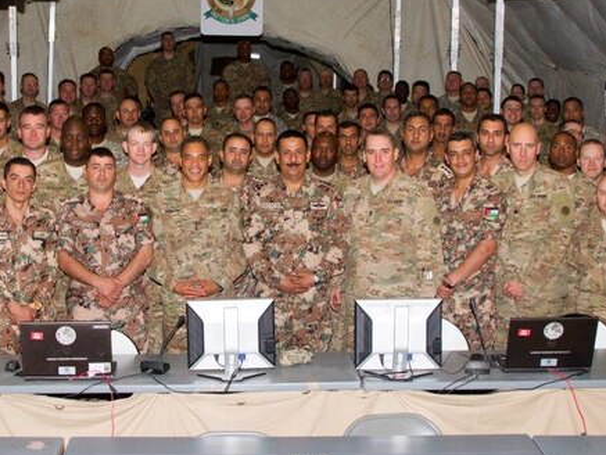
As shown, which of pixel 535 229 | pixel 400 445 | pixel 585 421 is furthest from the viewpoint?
pixel 535 229

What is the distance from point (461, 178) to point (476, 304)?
703 millimetres

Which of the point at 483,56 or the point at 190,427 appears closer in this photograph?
the point at 190,427

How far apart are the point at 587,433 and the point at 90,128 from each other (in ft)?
14.7

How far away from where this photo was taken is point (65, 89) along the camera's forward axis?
931 centimetres

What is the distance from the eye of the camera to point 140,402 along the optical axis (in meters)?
4.35

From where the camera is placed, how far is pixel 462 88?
32.6 ft

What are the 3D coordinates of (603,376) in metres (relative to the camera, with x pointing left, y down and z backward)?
(-1.31, 0.65, -4.61)

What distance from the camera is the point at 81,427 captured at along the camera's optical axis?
4338mm

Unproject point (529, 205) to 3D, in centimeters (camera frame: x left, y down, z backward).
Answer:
(-123, -12, -569)

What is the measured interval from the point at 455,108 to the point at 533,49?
169 centimetres

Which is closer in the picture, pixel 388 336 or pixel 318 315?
pixel 388 336

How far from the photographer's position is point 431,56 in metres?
11.9

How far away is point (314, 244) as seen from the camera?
560 cm

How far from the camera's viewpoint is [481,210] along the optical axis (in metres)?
5.62

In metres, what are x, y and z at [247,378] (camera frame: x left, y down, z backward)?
(0.24, 0.66, -4.46)

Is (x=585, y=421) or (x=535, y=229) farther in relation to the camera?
(x=535, y=229)

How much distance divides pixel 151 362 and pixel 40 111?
7.64ft

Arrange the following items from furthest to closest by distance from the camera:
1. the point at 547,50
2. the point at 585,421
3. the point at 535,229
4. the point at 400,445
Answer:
the point at 547,50 > the point at 535,229 > the point at 585,421 > the point at 400,445

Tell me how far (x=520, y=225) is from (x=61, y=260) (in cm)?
250

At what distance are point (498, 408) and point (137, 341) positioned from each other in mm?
1949

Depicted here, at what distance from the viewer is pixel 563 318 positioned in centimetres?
461

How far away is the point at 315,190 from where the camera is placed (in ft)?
18.4
